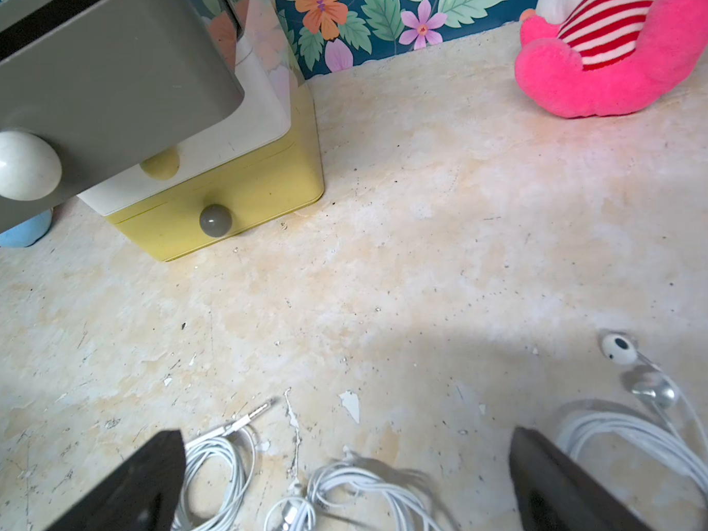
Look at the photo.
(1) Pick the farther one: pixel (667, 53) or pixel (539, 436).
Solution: Pixel (667, 53), by depth.
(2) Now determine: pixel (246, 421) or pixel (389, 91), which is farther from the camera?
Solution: Farther: pixel (389, 91)
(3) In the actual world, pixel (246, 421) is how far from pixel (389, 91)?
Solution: Just about 353 mm.
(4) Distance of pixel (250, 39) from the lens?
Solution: The camera is 235 mm from pixel (250, 39).
